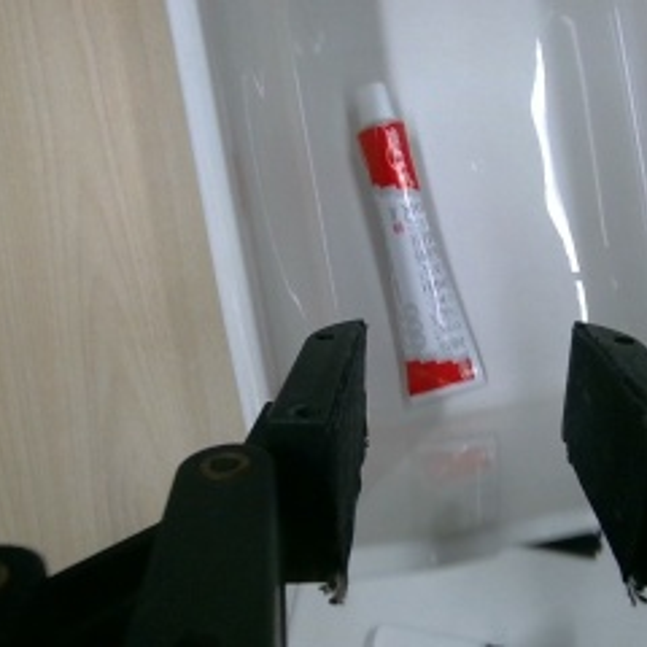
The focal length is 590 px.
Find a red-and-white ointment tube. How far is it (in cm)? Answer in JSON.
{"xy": [440, 351], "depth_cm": 25.7}
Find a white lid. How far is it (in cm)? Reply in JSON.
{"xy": [373, 98], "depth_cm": 25.8}
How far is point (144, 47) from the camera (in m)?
0.258
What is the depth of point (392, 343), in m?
0.265
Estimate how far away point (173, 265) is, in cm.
26.2
